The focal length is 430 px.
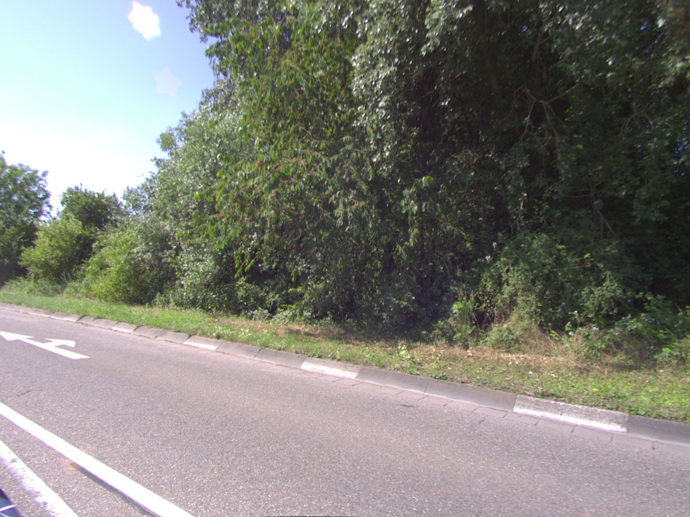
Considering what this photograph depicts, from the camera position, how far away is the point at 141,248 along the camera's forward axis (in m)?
15.5

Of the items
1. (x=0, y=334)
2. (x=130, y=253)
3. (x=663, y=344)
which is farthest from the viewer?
(x=130, y=253)

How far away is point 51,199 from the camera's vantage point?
33632mm

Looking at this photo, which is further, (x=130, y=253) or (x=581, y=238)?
(x=130, y=253)

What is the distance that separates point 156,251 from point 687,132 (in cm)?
1458

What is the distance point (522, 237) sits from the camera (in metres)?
10.0

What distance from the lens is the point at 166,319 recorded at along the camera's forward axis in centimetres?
1029

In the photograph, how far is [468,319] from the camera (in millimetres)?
8779

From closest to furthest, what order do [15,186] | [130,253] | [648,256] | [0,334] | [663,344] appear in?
[663,344] → [0,334] → [648,256] → [130,253] → [15,186]

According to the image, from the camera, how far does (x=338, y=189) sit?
30.5ft

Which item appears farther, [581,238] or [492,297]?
[492,297]

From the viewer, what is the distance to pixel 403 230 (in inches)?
379

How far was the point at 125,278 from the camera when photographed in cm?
1550

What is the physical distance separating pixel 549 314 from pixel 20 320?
1330 cm

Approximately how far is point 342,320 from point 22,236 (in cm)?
2684

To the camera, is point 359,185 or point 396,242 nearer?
point 396,242

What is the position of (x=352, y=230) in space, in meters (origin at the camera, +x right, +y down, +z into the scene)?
(0.15, -0.57, 8.91)

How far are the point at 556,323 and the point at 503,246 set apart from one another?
195 centimetres

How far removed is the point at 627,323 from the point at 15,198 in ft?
130

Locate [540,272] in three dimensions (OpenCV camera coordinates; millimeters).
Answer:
(3567, 239, 8194)

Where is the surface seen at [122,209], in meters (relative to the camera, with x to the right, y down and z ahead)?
(-18.22, -3.89, 33.92)

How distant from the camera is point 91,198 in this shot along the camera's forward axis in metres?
35.8

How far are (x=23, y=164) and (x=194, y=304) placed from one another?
101 ft
